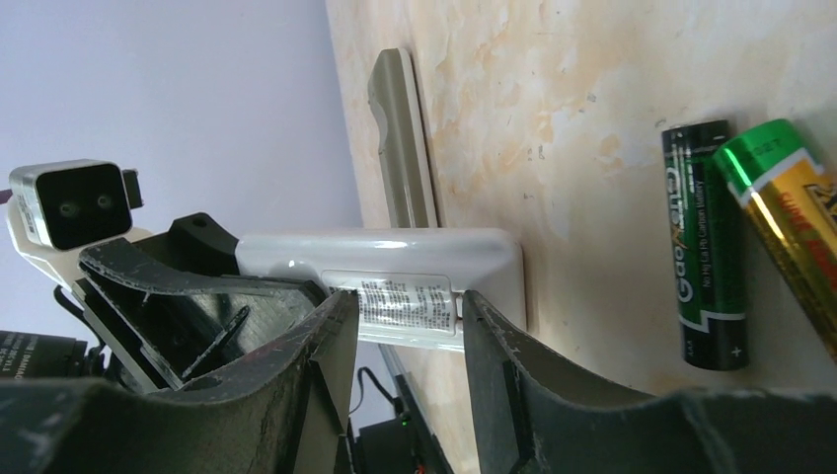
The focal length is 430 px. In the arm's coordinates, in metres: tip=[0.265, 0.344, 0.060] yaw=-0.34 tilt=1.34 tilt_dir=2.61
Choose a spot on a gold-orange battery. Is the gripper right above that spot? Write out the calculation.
Gold-orange battery: at (783, 188)
Spot straight below the gripper: (449, 291)
Error right in the image: about 0.066 m
Error up in the image: about 0.081 m
Image right, in the arm's axes = (cos(yaw), sin(yaw)) = (cos(-0.34), sin(-0.34)) = (0.943, -0.333)
Image up, in the arm's axes = (-sin(yaw), cos(yaw)) = (0.333, 0.943)
Move = error right * image right + error up * image up = 0.066 * (0.943, -0.333) + 0.081 * (0.333, 0.943) = (0.089, 0.054) m
Goal = tip + move = (0.265, 0.344) + (0.089, 0.054) = (0.354, 0.398) m
Length of the move = sqrt(0.089^2 + 0.054^2) = 0.104 m
Lined up (within 0.02 m)? 0.104 >= 0.02, so no
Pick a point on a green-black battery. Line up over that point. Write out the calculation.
Green-black battery: at (705, 211)
Spot straight below the gripper: (449, 291)
Error right in the image: about 0.057 m
Error up in the image: about 0.070 m
Image right, in the arm's axes = (cos(yaw), sin(yaw)) = (cos(-0.34), sin(-0.34)) = (0.943, -0.333)
Image up, in the arm's axes = (-sin(yaw), cos(yaw)) = (0.333, 0.943)
Move = error right * image right + error up * image up = 0.057 * (0.943, -0.333) + 0.070 * (0.333, 0.943) = (0.077, 0.047) m
Goal = tip + move = (0.265, 0.344) + (0.077, 0.047) = (0.342, 0.391) m
Length of the move = sqrt(0.077^2 + 0.047^2) = 0.090 m
Lined up to begin with (within 0.02 m)? 0.090 >= 0.02, so no
